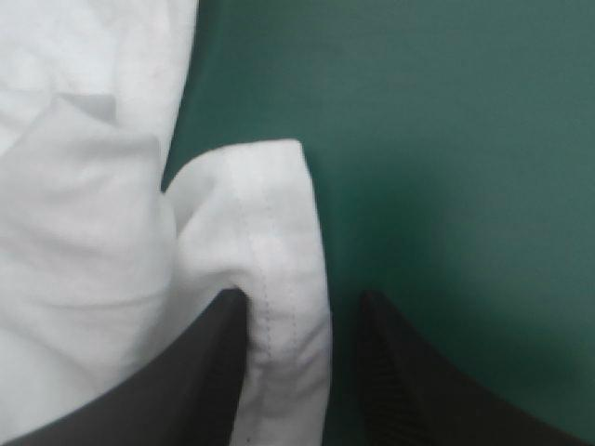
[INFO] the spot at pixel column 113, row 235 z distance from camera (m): 0.099
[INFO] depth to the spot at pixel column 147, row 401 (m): 0.070
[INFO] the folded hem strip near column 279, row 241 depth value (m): 0.114
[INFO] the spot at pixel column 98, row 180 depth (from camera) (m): 0.096
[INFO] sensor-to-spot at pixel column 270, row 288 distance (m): 0.112
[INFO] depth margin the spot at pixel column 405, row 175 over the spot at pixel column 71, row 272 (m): 0.022
